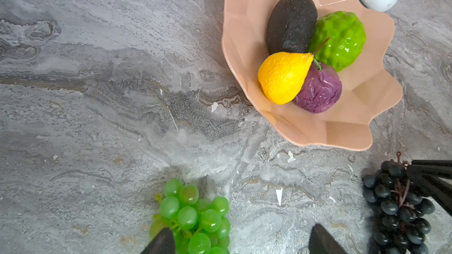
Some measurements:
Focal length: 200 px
1. For someone facing the lens head-on, which arm, right or left, would have to reach across their body to touch the small purple ball seen at <317, 96>?
1: right
2: left
1
2. If you stood opposite the camera facing the lens, which side is the small purple ball seen at <317, 96> on, right or left?
1: left
2: right
1
